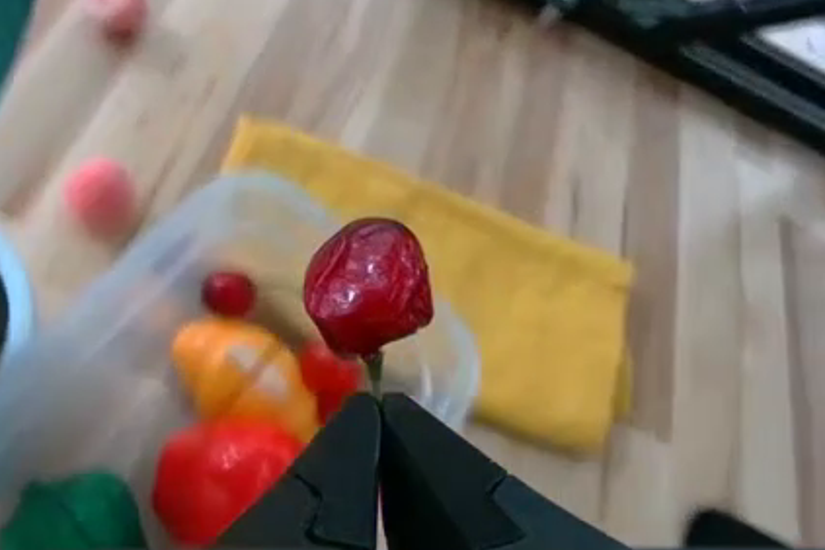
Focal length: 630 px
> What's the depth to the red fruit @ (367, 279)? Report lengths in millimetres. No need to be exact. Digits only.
101
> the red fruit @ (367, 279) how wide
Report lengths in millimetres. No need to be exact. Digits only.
21
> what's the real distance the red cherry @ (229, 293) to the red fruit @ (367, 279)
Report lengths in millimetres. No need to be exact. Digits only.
179
